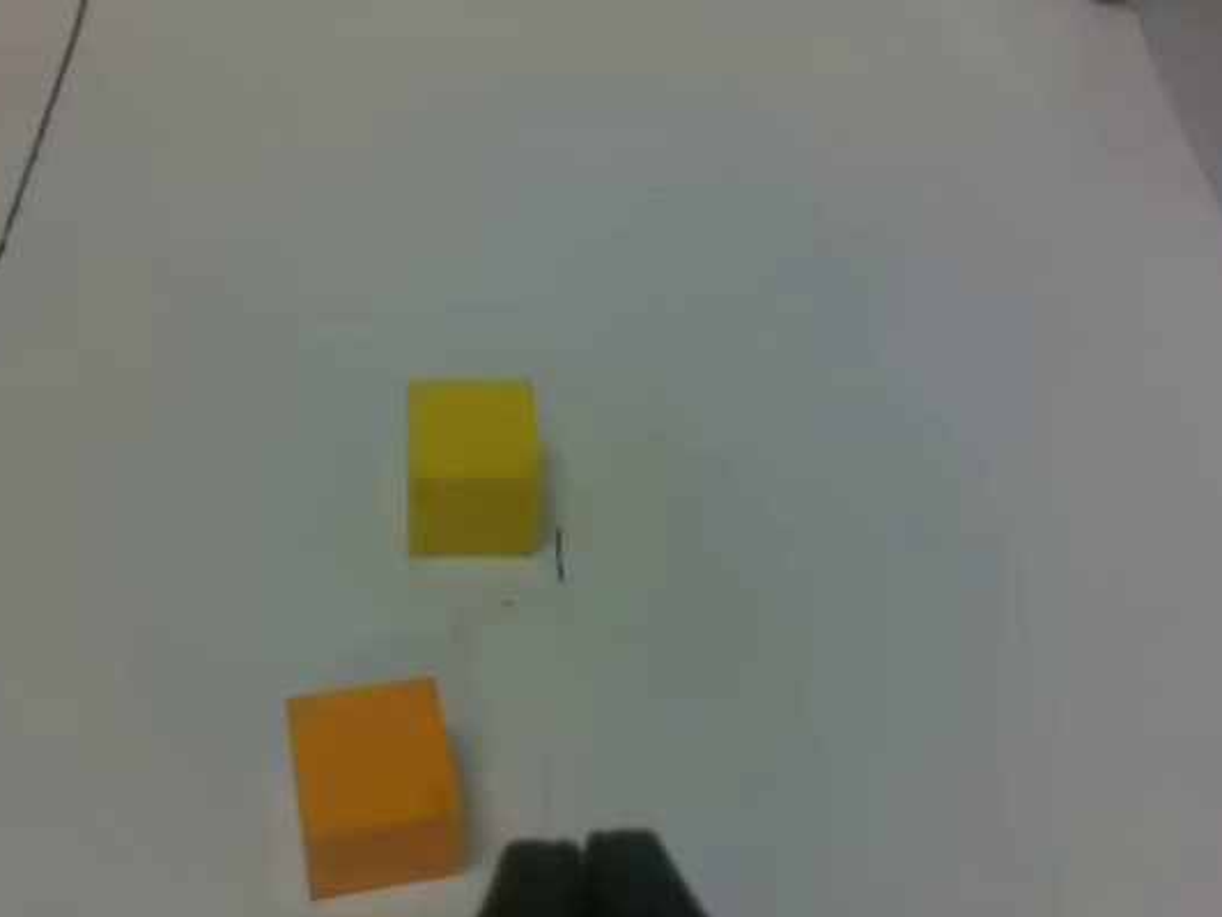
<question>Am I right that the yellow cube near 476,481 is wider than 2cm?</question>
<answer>yes</answer>
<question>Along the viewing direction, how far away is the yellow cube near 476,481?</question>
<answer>about 42.2cm</answer>
